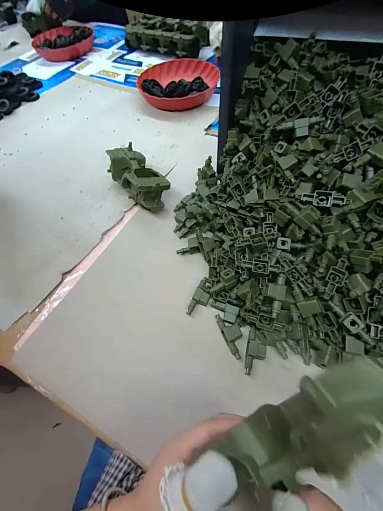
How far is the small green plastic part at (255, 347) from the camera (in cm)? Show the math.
Endpoints: (255, 327), (247, 375)
Real size ≈ 6.8 cm
Apparent size = √((255 - 247)² + (375 - 327)²) = 49 px
Focal length ≈ 250 px
Distance = focal length · real size / apparent size = 250 · 6.8 / 49 = 34.7 cm
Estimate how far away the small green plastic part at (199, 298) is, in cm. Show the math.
Endpoints: (206, 278), (188, 315)
Real size ≈ 6.6 cm
Apparent size = √((206 - 188)² + (315 - 278)²) = 41 px
Distance = focal length · real size / apparent size = 250 · 6.6 / 41 = 40.2 cm
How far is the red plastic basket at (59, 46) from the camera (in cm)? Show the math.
Endpoints: (32, 46), (93, 36)
Real size ≈ 25.9 cm
Apparent size = √((93 - 32)² + (46 - 36)²) = 62 px
Distance = focal length · real size / apparent size = 250 · 25.9 / 62 = 104.4 cm
